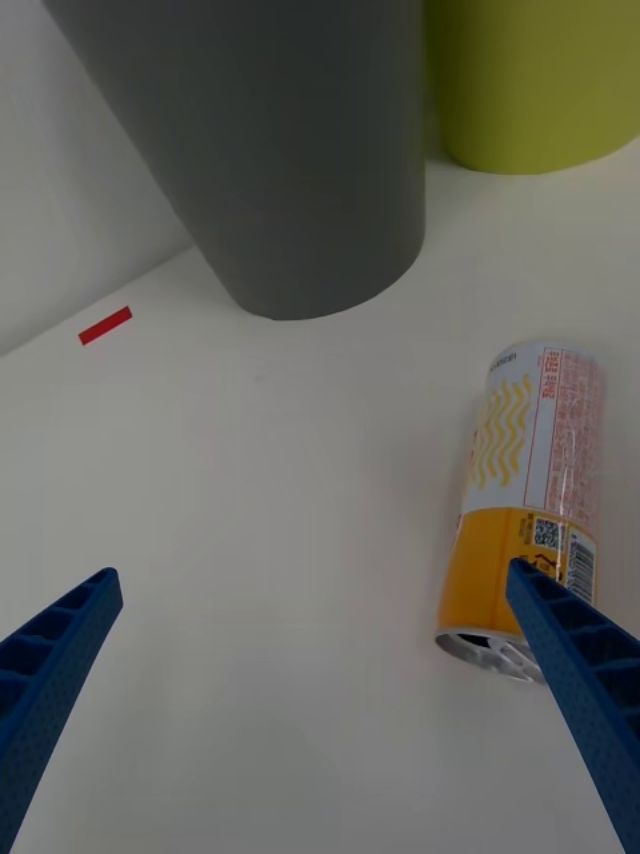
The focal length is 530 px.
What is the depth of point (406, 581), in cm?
23.3
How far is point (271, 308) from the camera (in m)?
0.358
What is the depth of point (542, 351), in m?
0.223
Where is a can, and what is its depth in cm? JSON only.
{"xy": [534, 467], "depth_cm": 19.3}
